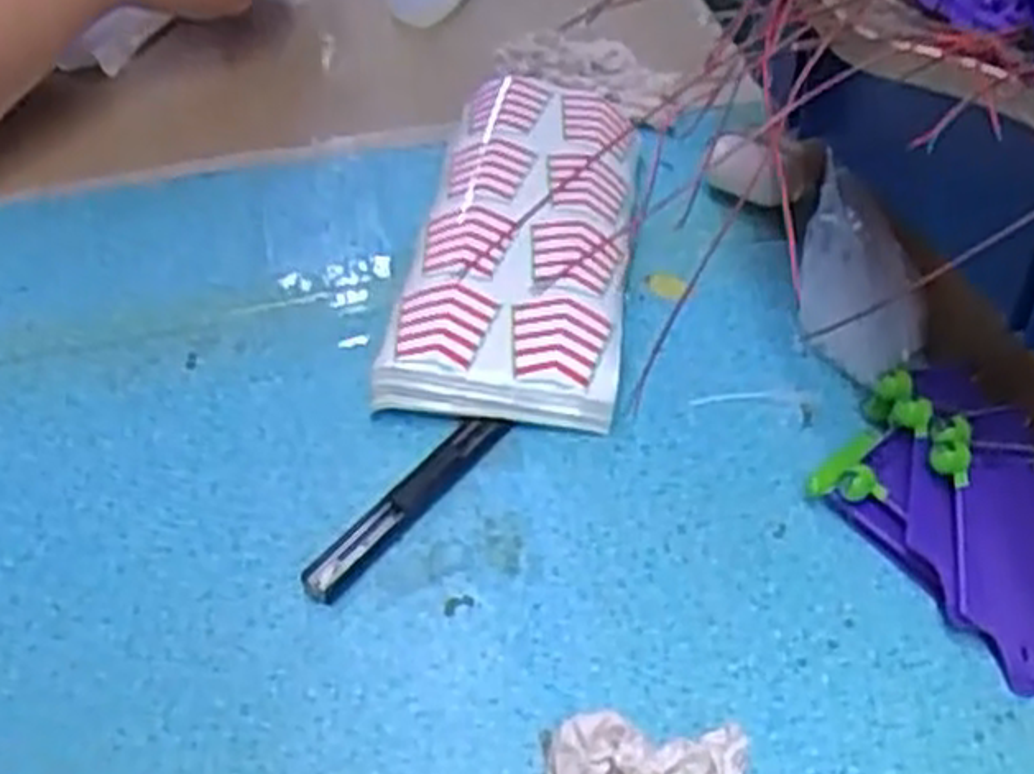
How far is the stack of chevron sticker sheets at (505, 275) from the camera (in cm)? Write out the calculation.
Edges: (507, 74), (507, 422)
Physical size ≈ 16.3 cm
Size in the image = 422 − 74 = 348 px
Focal length ≈ 1230 px
Distance = focal length × physical size ÷ size in the image = 1230 × 16.3 ÷ 348 = 57.6 cm
